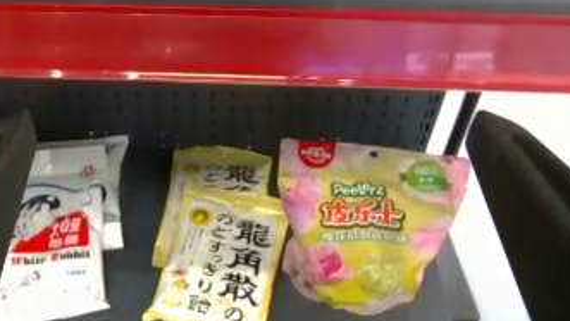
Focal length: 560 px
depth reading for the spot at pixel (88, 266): 62.2 cm
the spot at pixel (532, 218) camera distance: 11.0 cm
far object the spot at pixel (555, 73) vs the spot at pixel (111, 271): The spot at pixel (111, 271)
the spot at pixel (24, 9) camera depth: 28.2 cm
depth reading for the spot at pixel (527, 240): 11.1 cm
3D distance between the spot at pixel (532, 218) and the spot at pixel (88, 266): 58.8 cm
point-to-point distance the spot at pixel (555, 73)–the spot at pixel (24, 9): 28.1 cm
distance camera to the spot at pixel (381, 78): 31.1 cm
